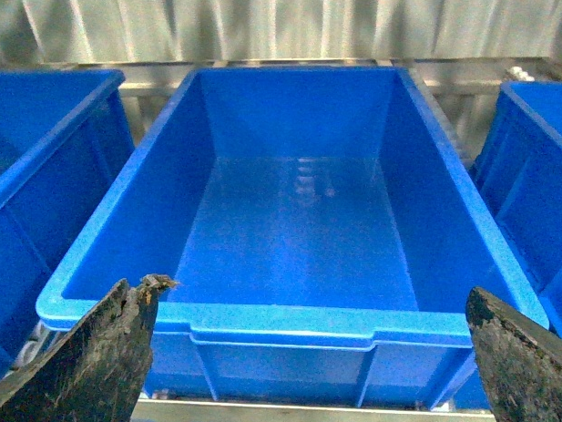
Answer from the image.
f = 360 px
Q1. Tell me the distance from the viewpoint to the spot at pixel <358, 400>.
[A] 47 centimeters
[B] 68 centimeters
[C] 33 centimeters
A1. C

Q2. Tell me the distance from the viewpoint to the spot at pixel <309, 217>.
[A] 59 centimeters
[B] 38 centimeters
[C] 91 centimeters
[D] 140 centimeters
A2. A

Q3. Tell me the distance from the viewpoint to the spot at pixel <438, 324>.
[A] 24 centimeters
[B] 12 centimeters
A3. A

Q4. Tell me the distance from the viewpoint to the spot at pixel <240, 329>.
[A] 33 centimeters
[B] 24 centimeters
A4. B

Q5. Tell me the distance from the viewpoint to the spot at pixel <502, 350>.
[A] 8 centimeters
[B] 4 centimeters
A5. A

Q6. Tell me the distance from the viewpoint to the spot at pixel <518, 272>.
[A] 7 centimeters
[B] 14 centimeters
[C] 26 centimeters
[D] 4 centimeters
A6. C

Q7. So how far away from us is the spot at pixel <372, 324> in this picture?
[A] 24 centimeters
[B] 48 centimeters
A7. A

